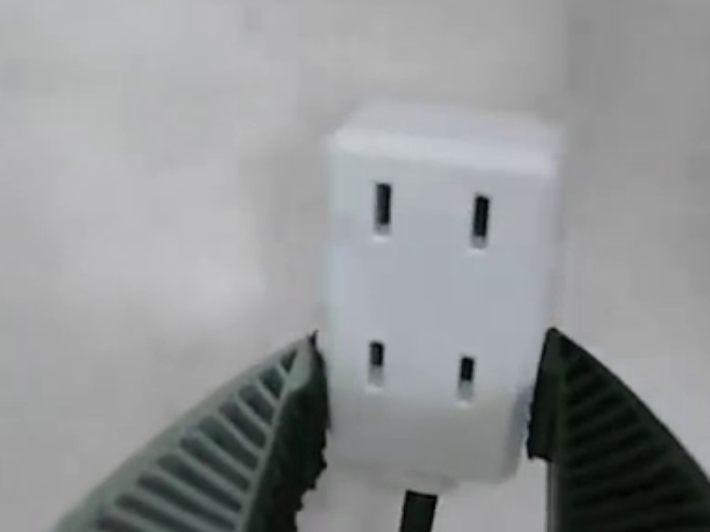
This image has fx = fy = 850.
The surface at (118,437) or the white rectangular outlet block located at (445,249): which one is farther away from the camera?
The surface at (118,437)
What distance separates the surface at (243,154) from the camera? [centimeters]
11.0 centimeters
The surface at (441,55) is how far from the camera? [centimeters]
10.3 centimeters
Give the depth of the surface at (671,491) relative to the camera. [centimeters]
9.7 centimeters
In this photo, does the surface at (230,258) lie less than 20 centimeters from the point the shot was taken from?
Yes
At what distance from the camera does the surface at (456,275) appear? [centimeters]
10.6 centimeters
